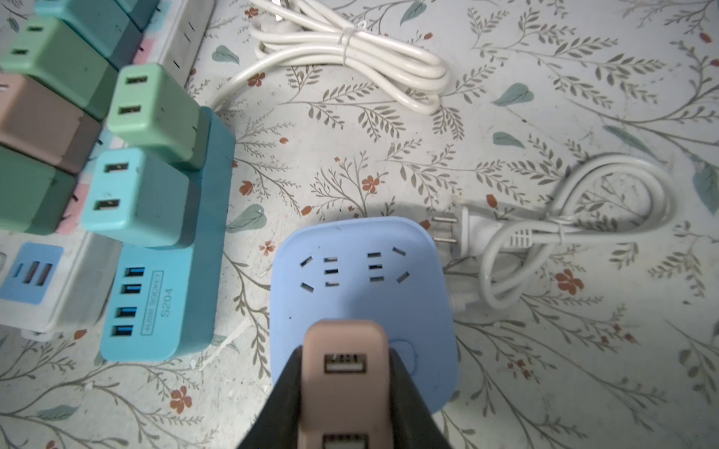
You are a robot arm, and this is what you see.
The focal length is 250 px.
In this picture, how far from the camera is the spot at (521, 70)? I need it in centimetres. A rough figure will do. 20cm
In this picture, how far from the camera is the spot at (585, 421)? I need it in centimetres. A rough figure will do. 14cm
In this picture, how far from the camera is the spot at (169, 405)? I need it in centimetres. A rough figure will do. 16cm
In this picture, how far from the camera is the spot at (170, 381)? I need it in centimetres. A rough figure will do. 16cm
In this picture, how far from the camera is the spot at (504, 48)? I need it in centimetres. A rough figure will do. 21cm
